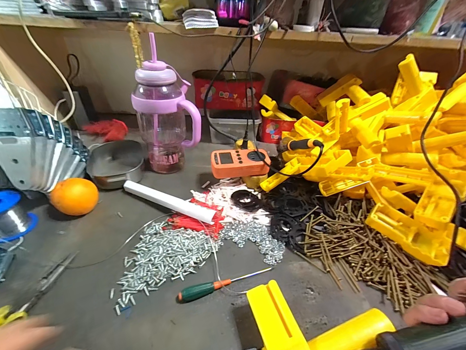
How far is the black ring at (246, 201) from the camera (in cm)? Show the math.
Edge pixels: (232, 193), (261, 207)
True span across the view ≈ 6.8 cm
Span in pixels = √((261 - 232)² + (207 - 193)²) = 32 px
Focal length ≈ 210 px
Depth = focal length · true span / span in pixels = 210 · 6.8 / 32 = 44.6 cm
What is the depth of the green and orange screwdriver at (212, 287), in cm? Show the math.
Edge pixels: (176, 299), (272, 267)
True span across the view ≈ 15.3 cm
Span in pixels = √((272 - 176)² + (299 - 267)²) = 101 px
Depth = focal length · true span / span in pixels = 210 · 15.3 / 101 = 31.8 cm
